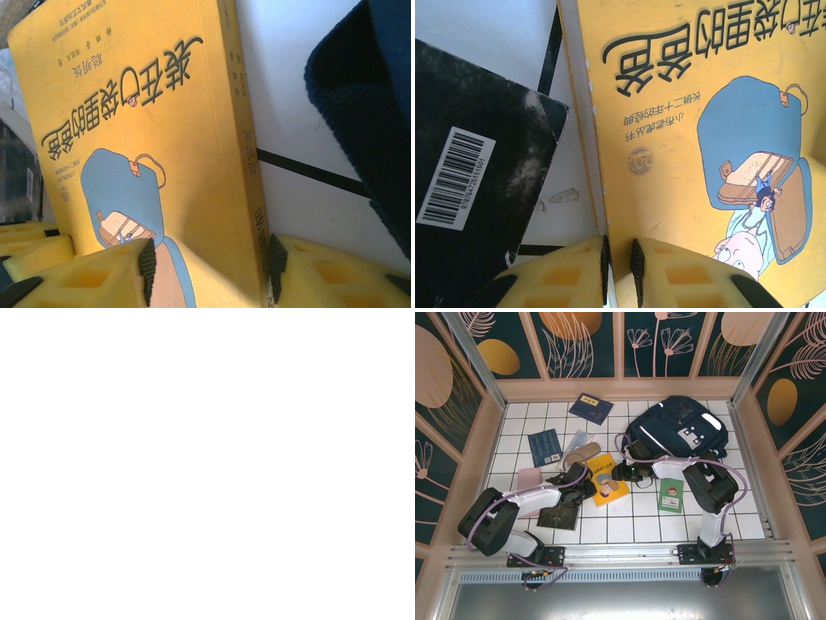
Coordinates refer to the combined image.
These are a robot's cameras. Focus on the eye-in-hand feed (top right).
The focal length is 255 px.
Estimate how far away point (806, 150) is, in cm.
12.0
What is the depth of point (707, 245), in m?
0.103
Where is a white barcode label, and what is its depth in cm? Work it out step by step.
Pixel: (472, 192)
Edge pixels: (438, 226), (474, 134)
Apparent size = √((474 - 438)² + (226 - 134)²) = 99 px
Real size ≈ 2.5 cm
Depth = focal length × real size / apparent size = 255 × 2.5 / 99 = 6.4 cm
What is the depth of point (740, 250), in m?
0.112
